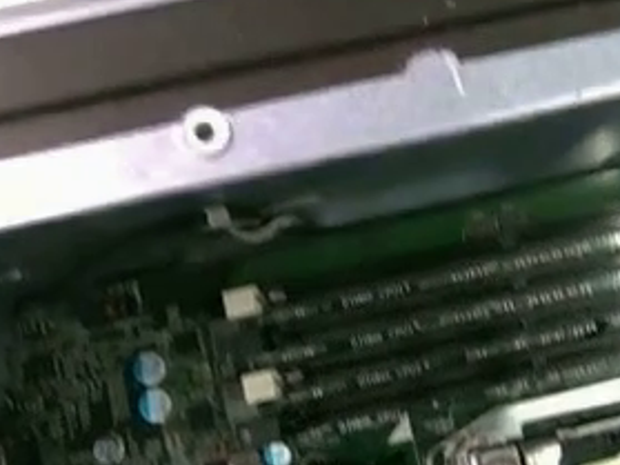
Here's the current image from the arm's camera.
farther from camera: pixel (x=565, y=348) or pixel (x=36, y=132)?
Pixel (x=565, y=348)
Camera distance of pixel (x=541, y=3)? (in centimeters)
8.5 centimeters
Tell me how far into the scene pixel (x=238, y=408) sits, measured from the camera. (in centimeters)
22.4 centimeters
